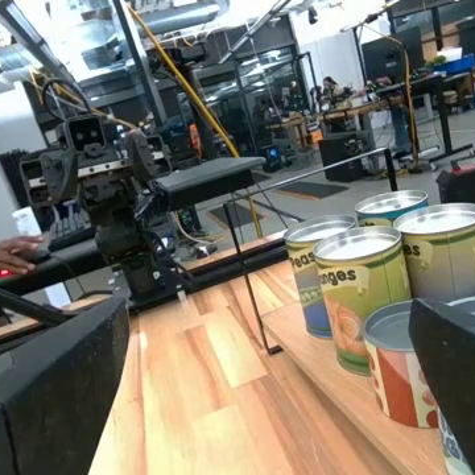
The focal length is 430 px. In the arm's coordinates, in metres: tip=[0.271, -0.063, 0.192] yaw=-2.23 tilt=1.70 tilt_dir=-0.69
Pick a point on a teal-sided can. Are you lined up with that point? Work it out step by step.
Teal-sided can: pixel (384, 206)
Where the gripper would land if lowered vertically: below the picture
Offset right in the picture ≈ 0.123 m
Offset up in the picture ≈ 0.309 m
Picture right, in the arm's axes = (cos(yaw), sin(yaw)) = (cos(-2.23), sin(-2.23)) = (-0.612, -0.790)
Picture up, in the arm's axes = (-sin(yaw), cos(yaw)) = (0.790, -0.612)
Move = offset right × picture right + offset up × picture up = 0.123 × (-0.612, -0.790) + 0.309 × (0.790, -0.612) = (0.169, -0.286) m
New position = tip + move = (0.271, -0.063) + (0.169, -0.286) = (0.440, -0.349) m
Distance to move = √(0.169² + (-0.286)²) = 0.332 m
Lined up (within 0.02 m)? 0.332 ≥ 0.02, so no
